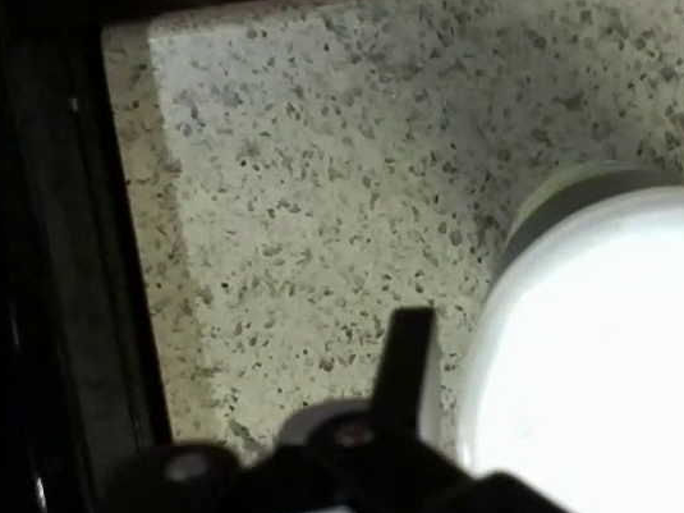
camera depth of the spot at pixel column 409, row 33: 14 inches
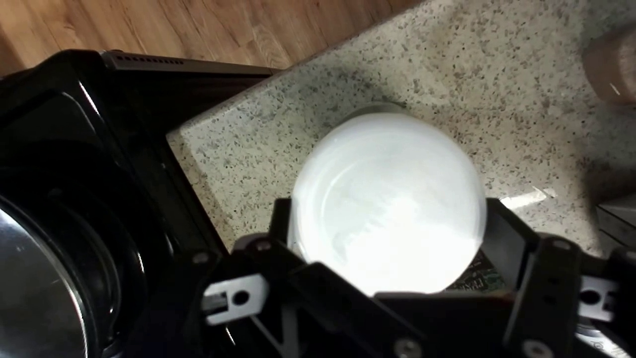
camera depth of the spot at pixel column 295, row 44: 46 inches
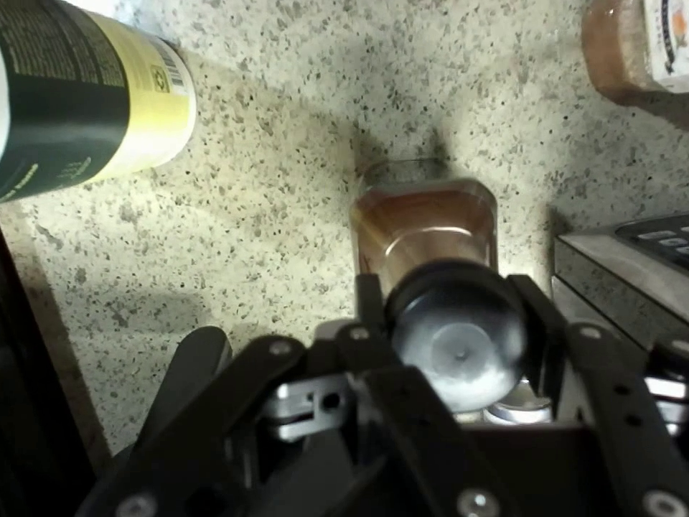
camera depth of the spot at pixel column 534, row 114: 13 inches
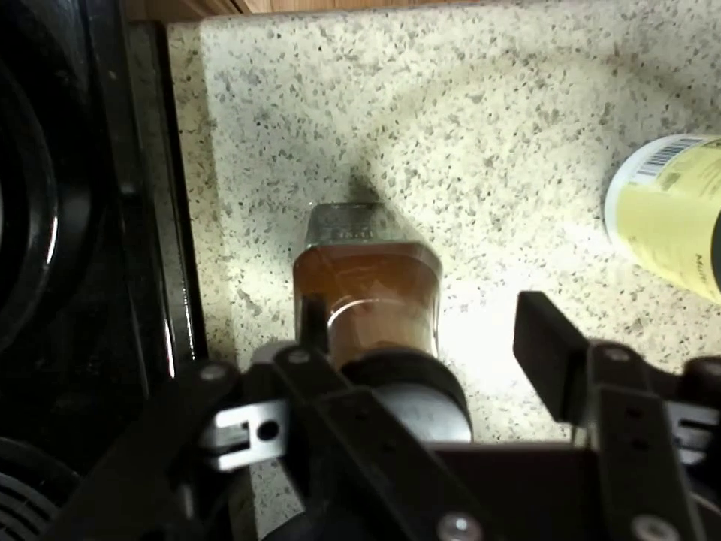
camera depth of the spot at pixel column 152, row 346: 12 inches
